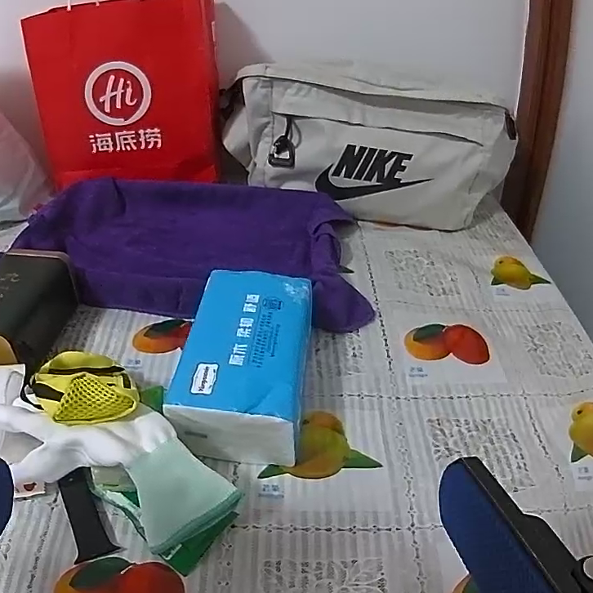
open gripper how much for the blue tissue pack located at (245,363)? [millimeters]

Approximately 89 millimeters

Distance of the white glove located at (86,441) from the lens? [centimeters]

Approximately 30 centimeters

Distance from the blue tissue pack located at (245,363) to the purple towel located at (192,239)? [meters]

Approximately 0.27 meters

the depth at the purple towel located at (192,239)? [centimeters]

Approximately 58 centimeters

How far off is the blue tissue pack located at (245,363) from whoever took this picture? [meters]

Approximately 0.35 meters

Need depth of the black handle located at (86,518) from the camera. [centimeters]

Approximately 31 centimeters

